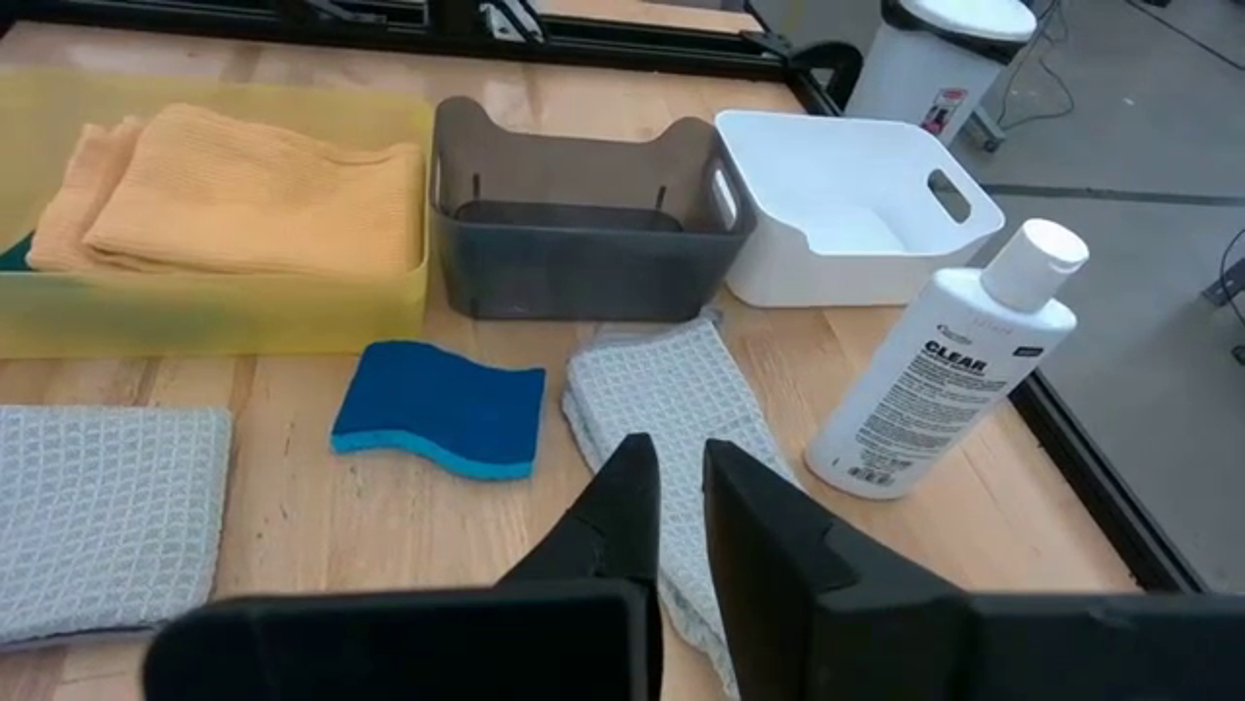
(1) Would taping a card over the left half of the image leave the orange cloth at (240, 197) mostly uncovered?
Solution: no
(2) To bring the orange cloth at (240, 197) to the middle of the view, should the viewport pan right or left?
Solution: left
(3) Which way should the camera turn, left or right, for the pale grey cloth at (113, 470) to leave the frame before whatever is at the centre of the current view does?
Solution: right
